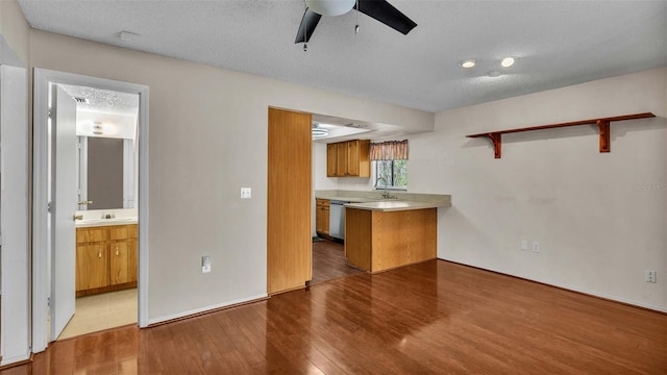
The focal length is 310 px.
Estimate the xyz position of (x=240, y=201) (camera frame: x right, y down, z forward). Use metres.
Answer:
(-0.97, 0.15, 3.27)

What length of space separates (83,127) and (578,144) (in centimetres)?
604

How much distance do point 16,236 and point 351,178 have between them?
5.59 meters

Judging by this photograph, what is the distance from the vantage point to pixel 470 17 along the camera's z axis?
214cm

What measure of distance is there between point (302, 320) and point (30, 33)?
3.11 meters

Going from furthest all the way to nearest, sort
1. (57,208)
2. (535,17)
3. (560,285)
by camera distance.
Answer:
(560,285)
(57,208)
(535,17)

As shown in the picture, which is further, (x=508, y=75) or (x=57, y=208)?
(x=508, y=75)

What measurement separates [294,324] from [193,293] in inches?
40.5

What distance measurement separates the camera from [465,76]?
3.37 m

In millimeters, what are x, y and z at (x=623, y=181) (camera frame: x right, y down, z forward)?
(3094, -61, 3348)

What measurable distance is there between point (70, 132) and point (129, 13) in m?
1.41

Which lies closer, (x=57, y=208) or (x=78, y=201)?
(x=57, y=208)

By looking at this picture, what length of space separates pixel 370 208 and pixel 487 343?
2.14 metres

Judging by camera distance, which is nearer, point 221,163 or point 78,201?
point 221,163

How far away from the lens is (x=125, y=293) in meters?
3.67

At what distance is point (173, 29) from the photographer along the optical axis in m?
2.35

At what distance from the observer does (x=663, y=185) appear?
3119mm

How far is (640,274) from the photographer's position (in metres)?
3.25

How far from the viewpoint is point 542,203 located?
3.97 metres

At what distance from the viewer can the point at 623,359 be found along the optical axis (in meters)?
2.28

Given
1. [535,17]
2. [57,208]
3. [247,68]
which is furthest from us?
[247,68]

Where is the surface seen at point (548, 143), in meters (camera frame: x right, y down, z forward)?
(2.68, -0.55, 3.90)

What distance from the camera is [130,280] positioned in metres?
3.76
